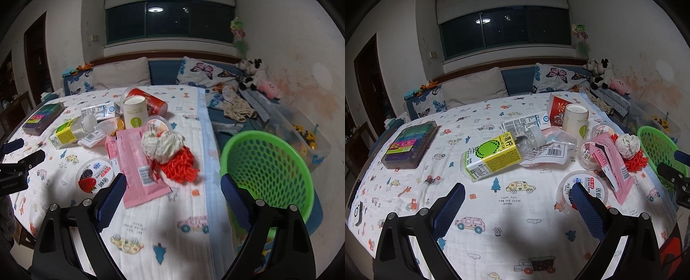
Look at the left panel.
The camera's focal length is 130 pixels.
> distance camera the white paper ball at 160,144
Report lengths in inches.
7.1
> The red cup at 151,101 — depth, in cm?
32.6
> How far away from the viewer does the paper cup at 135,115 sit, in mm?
272
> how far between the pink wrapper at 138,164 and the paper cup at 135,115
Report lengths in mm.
118
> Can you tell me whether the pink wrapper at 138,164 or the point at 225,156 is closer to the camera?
pink wrapper at 138,164
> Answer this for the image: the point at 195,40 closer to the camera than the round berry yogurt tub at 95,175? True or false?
false
